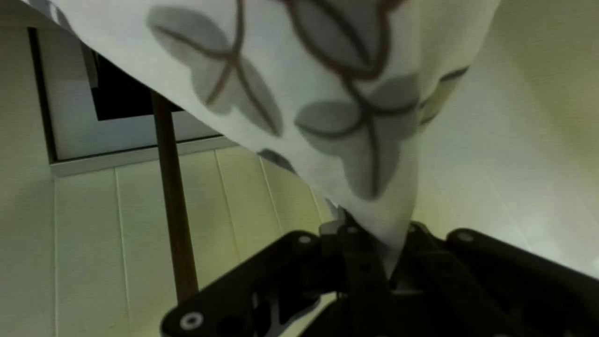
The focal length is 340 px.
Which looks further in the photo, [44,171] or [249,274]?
[44,171]

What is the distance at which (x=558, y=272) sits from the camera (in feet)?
0.328

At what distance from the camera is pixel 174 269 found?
0.367 meters

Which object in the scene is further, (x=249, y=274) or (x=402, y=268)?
(x=402, y=268)

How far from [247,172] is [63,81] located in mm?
365

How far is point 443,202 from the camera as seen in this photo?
0.586 metres

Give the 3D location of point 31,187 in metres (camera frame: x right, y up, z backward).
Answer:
(-0.419, -0.026, -0.534)

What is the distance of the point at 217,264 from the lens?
0.557 m

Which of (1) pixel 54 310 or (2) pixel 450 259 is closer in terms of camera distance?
(2) pixel 450 259

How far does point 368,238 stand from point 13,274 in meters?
0.566

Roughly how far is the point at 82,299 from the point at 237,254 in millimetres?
224

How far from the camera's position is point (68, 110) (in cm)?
60.1

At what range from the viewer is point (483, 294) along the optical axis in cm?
8.5

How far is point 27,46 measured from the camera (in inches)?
25.04

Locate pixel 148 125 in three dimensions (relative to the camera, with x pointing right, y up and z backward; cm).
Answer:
(-28.2, 8.3, -63.3)

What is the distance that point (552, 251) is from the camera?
0.478m

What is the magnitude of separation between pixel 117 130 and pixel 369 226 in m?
0.605
